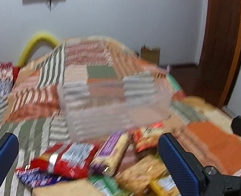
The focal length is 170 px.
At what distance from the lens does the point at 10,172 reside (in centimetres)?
23.2

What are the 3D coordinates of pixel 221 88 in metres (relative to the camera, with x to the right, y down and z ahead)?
(1.359, -0.094, 1.958)

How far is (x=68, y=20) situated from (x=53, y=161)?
1.519 meters

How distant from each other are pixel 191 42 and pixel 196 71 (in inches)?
16.62

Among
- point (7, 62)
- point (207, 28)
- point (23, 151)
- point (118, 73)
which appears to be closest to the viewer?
point (23, 151)

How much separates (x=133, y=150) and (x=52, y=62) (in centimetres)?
53.2

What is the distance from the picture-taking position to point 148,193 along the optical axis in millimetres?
214

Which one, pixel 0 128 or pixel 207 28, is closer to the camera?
pixel 0 128

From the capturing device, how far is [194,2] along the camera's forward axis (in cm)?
187.6

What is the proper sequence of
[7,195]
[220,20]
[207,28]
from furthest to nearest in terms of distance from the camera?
[207,28], [220,20], [7,195]

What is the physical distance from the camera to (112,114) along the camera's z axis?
16.42 inches

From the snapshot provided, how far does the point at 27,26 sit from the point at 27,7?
0.621 ft

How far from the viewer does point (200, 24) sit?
2.103 meters

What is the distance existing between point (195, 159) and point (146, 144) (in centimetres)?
21.4

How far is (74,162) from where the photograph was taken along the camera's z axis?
0.231 m

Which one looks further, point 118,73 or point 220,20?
point 220,20

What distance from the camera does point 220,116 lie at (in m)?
0.461

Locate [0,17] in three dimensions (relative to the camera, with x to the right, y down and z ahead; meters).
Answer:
(-1.080, -0.743, 1.126)

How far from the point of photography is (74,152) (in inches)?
10.14

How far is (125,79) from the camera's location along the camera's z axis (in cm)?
55.9

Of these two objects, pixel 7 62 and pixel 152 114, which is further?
pixel 7 62

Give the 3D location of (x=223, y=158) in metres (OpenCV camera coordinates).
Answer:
(0.217, 0.124, 0.286)

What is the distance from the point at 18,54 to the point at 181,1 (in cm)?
201.3
